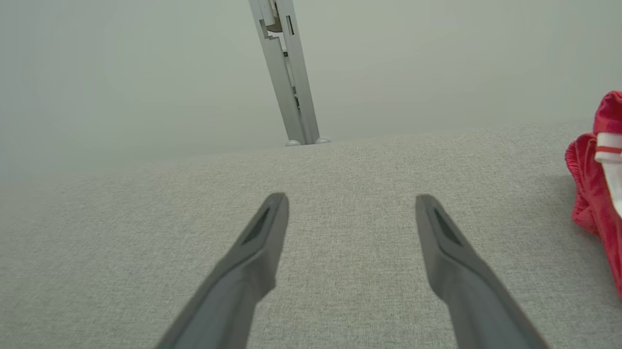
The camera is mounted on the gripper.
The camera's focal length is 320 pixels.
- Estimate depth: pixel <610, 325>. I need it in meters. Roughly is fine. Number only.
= 0.16
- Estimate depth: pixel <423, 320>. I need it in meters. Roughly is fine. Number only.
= 0.19
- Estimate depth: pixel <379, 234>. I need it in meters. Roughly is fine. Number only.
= 0.26
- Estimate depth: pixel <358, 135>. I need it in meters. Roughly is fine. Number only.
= 0.72
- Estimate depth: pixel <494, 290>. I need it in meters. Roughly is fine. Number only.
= 0.07
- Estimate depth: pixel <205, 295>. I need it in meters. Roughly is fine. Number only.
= 0.07
